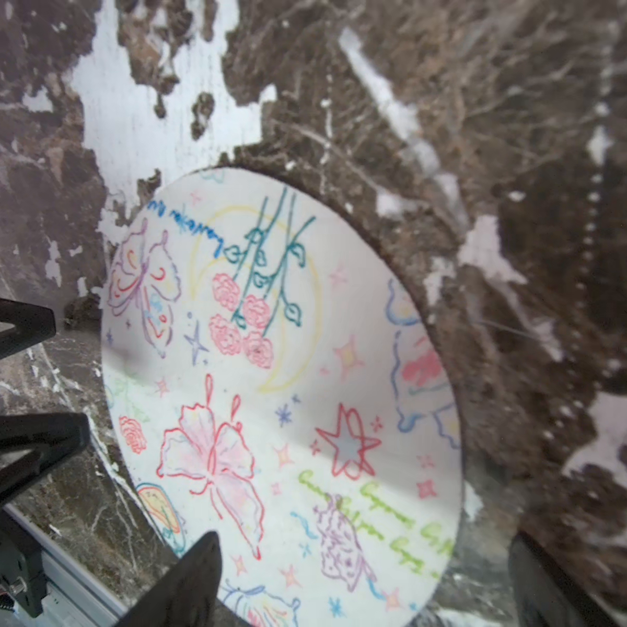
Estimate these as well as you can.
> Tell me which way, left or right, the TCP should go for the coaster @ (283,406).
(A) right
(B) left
B
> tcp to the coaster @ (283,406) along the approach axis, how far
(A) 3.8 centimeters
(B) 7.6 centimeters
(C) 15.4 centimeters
A
